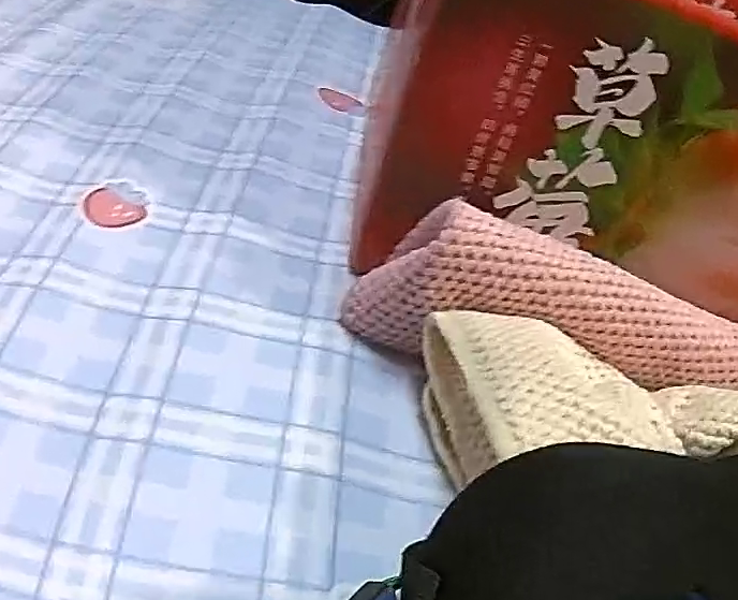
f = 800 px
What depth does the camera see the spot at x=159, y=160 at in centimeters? It's 31.2 cm away.
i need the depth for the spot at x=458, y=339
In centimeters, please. 21.6 cm, roughly.
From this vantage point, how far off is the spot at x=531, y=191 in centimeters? It's about 25.6 cm away.
